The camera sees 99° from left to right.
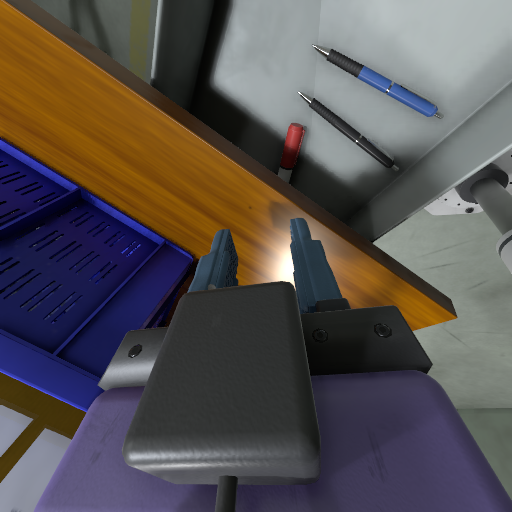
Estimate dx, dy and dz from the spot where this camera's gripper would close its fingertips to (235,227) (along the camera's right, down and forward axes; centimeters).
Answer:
(-2.7, -1.9, 7.7)

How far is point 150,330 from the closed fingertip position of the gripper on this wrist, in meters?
0.098

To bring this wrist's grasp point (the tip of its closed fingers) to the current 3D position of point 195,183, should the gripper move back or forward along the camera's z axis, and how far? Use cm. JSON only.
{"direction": "forward", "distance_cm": 5.5}

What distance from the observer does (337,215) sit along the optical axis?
31.6cm

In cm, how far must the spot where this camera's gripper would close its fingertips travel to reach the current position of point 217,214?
9.2

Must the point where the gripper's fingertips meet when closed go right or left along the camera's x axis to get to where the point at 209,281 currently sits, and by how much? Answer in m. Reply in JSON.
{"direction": "left", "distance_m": 0.028}

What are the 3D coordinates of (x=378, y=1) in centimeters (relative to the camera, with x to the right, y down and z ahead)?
(10.0, -20.9, 17.8)

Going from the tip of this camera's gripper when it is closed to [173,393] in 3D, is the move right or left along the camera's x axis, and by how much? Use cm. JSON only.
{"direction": "left", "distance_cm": 1.9}

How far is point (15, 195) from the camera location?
24.2 cm

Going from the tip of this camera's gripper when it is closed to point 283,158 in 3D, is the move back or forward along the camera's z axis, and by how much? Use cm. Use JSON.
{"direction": "forward", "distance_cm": 11.3}

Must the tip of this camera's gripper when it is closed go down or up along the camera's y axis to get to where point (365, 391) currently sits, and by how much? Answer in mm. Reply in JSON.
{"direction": "down", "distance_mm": 43}

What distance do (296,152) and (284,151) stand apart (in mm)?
15

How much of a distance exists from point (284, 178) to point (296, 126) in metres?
0.061

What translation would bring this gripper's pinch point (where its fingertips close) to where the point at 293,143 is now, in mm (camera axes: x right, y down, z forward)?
(39, -120, 96)

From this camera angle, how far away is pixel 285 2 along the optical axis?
0.639ft

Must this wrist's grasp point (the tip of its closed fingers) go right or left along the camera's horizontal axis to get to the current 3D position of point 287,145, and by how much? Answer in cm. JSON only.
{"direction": "right", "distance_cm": 3.3}

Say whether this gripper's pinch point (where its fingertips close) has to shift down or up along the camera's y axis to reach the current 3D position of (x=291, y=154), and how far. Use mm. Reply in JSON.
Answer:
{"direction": "up", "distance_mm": 111}

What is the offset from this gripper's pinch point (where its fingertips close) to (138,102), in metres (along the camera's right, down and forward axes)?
(-0.100, -0.114, 0.019)

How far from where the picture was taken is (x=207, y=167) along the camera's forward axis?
0.646 feet

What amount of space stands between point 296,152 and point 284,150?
0.015 m
